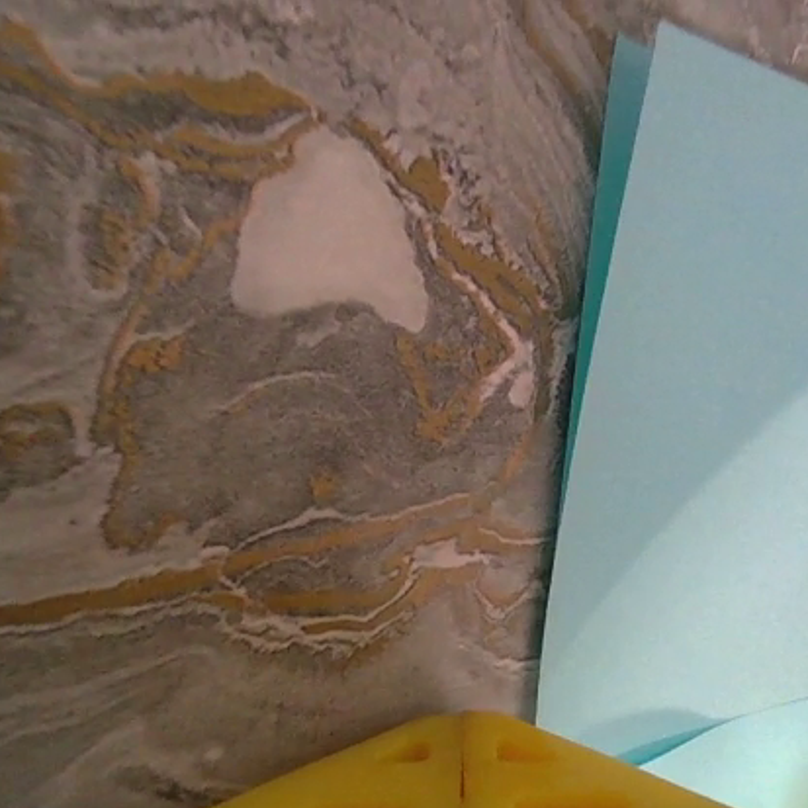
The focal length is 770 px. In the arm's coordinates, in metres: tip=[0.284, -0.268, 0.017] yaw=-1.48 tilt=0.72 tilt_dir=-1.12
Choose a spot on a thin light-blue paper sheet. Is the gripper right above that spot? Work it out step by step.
Thin light-blue paper sheet: at (781, 245)
Going straight down, the gripper lands at: (440, 744)
Offset right in the picture ≈ 0.067 m
Offset up in the picture ≈ 0.062 m
Picture right, in the arm's axes = (cos(yaw), sin(yaw)) = (cos(-1.48), sin(-1.48)) = (0.091, -0.996)
Picture up, in the arm's axes = (-sin(yaw), cos(yaw)) = (0.996, 0.091)
Move = offset right × picture right + offset up × picture up = 0.067 × (0.091, -0.996) + 0.062 × (0.996, 0.091) = (0.068, -0.061) m
Target = tip + move = (0.284, -0.268) + (0.068, -0.061) = (0.352, -0.329) m
Distance to move = √(0.068² + (-0.061)²) = 0.091 m
Lined up (within 0.02 m)? 0.091 ≥ 0.02, so no
